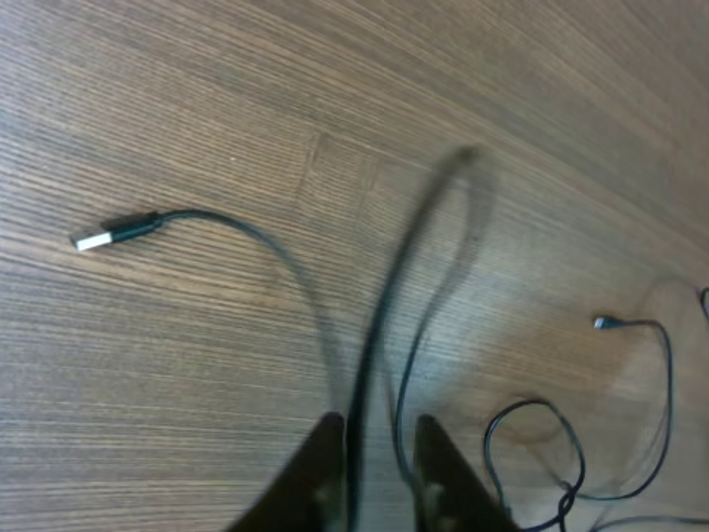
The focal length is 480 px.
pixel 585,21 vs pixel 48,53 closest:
Pixel 48,53.
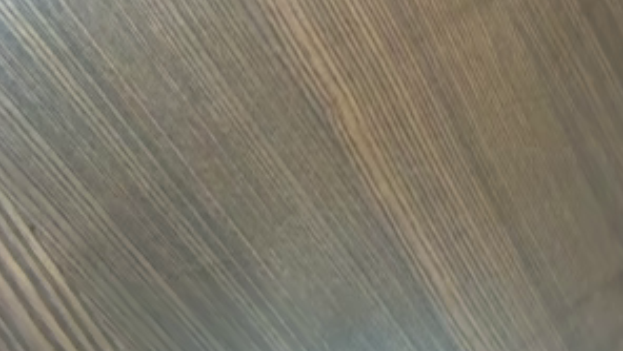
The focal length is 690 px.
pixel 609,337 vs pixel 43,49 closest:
Pixel 43,49.
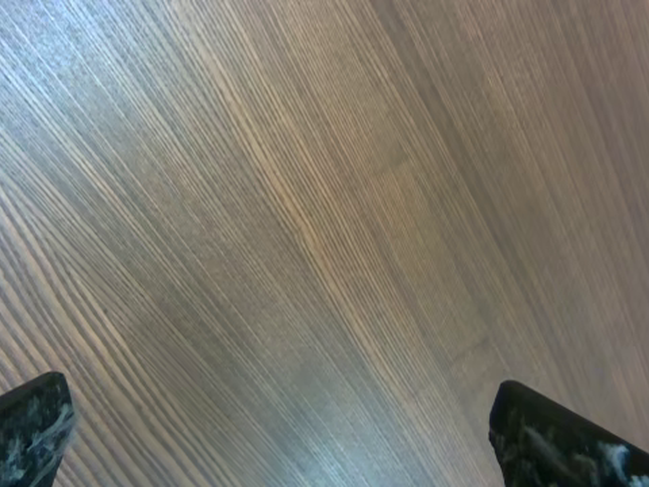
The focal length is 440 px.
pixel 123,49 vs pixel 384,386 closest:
Pixel 123,49.
